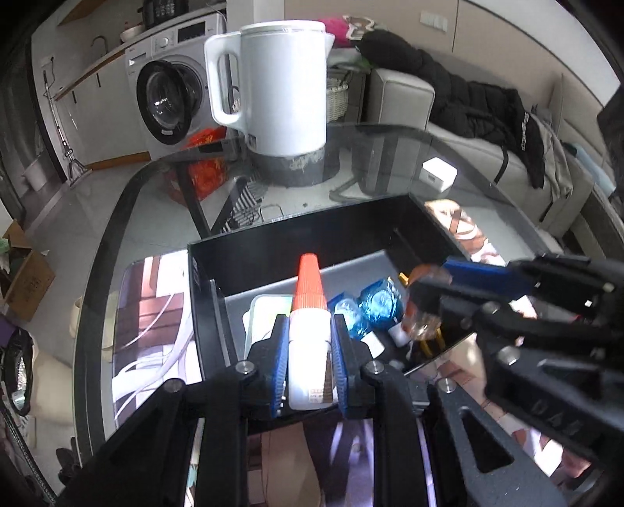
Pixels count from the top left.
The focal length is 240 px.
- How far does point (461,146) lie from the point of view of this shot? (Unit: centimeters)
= 71.4
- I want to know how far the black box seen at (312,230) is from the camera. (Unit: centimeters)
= 17.4
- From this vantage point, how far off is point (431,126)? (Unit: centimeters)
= 74.7
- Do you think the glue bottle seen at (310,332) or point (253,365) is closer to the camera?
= point (253,365)
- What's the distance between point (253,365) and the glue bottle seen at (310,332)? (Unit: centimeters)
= 3.7
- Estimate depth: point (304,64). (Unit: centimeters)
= 25.9
